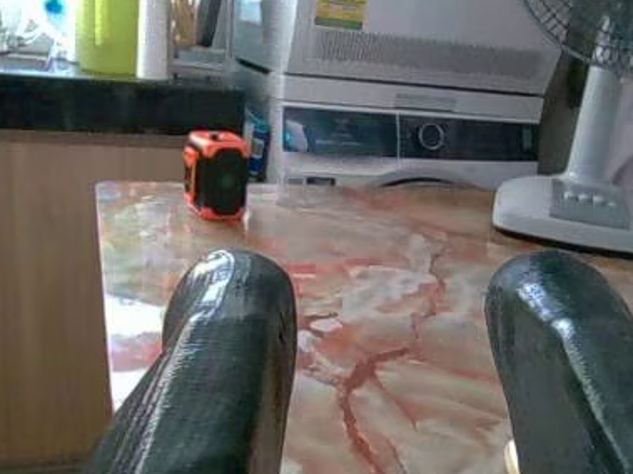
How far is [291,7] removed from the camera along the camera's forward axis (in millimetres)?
1070

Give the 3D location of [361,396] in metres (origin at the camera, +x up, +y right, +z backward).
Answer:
(-0.099, 0.028, -0.418)

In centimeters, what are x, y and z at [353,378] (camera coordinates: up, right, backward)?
(-9.2, 2.4, -43.8)

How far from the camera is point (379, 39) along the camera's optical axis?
111.4 cm

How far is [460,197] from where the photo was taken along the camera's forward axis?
95.7 centimetres

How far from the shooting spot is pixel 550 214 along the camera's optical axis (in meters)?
0.78

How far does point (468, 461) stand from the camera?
1.182 ft

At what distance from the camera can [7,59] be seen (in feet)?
4.20

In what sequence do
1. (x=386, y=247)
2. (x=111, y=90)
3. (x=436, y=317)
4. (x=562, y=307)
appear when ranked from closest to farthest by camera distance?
(x=562, y=307) < (x=436, y=317) < (x=386, y=247) < (x=111, y=90)

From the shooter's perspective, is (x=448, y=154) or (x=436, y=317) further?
(x=448, y=154)

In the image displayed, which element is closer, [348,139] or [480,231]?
[480,231]

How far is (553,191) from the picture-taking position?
825 mm

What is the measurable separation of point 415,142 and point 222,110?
33.1cm

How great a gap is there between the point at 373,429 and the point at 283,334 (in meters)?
0.31

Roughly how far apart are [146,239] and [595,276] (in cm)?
59.6

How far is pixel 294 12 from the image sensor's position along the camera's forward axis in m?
1.07

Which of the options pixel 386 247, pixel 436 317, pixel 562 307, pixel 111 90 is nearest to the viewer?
pixel 562 307

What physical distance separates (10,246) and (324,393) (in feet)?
2.95

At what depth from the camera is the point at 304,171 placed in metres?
1.11

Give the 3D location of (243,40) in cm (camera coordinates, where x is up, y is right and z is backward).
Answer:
(36.4, -13.5, -127.2)

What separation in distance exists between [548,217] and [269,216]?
0.32 m

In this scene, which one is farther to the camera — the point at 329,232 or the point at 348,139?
the point at 348,139

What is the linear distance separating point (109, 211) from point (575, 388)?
2.340ft
